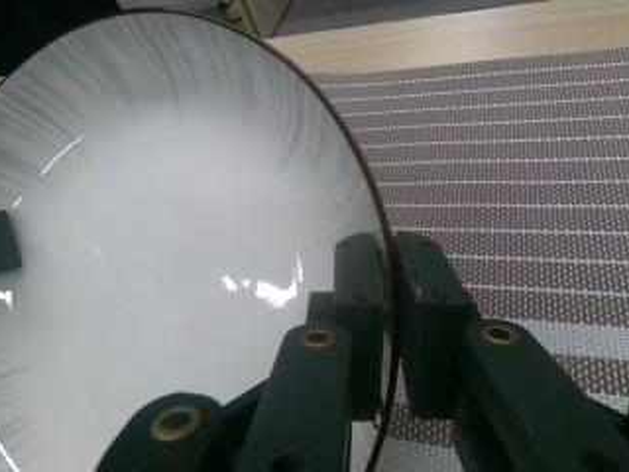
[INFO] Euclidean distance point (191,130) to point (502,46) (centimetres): 18
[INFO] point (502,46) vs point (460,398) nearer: point (460,398)
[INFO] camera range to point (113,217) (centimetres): 17
